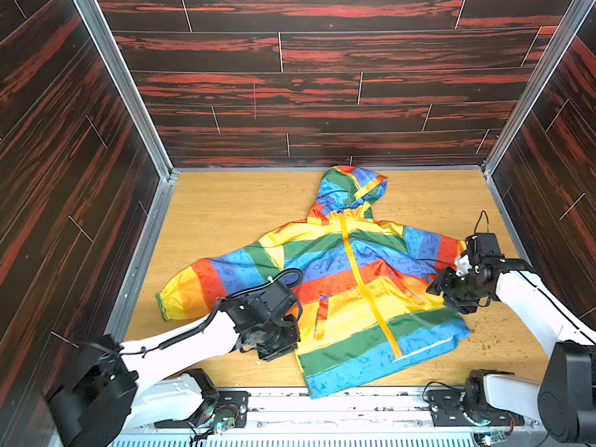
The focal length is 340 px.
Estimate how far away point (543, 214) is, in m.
0.96
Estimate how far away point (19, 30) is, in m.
0.64
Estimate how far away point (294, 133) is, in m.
1.12
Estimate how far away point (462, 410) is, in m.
0.74
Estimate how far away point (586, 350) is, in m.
0.42
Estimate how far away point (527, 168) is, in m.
1.04
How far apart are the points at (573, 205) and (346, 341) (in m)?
0.67
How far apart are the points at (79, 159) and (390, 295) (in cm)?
84.7
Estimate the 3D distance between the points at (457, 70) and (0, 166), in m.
1.08
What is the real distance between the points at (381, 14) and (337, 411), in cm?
94.9
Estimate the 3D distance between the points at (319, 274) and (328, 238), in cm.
13.4
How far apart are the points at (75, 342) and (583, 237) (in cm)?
124.3
